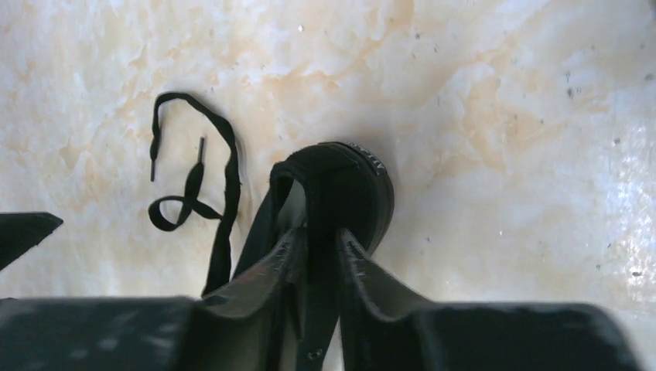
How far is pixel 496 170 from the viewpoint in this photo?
0.524 ft

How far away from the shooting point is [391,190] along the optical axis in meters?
0.182

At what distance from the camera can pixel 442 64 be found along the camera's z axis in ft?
0.540

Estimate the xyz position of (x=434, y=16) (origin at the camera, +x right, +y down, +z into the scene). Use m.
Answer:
(0.052, -0.084, 0.164)

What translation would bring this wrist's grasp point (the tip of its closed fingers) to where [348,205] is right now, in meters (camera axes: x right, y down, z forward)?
(0.013, -0.013, 0.002)

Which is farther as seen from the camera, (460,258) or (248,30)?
(248,30)

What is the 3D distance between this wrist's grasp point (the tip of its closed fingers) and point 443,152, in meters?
0.076

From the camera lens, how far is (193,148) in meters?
0.254

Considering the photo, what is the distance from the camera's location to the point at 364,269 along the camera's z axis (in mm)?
96

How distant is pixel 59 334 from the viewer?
0.101 feet

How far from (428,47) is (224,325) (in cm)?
16.5

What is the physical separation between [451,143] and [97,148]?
31.9cm

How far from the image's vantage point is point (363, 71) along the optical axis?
18.4 cm

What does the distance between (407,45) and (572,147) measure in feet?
0.296

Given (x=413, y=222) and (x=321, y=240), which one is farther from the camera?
(x=413, y=222)

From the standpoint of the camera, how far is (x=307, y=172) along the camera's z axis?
0.479 ft

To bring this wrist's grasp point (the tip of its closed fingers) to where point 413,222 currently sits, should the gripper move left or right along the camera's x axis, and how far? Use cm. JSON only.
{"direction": "right", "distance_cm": 5.0}

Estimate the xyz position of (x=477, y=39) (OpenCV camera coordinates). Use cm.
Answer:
(7.0, -7.0, 15.6)

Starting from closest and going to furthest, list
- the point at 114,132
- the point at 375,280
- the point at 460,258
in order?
the point at 375,280, the point at 460,258, the point at 114,132

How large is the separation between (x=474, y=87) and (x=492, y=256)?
83mm

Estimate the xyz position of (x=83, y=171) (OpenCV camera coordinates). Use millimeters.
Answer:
(-246, -17, 332)

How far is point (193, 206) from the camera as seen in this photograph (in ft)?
0.849

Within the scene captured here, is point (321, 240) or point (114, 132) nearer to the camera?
point (321, 240)

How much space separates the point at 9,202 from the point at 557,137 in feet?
1.899

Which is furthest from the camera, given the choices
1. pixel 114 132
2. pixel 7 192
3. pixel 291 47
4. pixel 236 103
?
pixel 7 192

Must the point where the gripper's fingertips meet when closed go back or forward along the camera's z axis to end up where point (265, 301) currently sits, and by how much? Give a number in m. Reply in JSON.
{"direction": "back", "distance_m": 0.079}

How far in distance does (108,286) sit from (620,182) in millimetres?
413
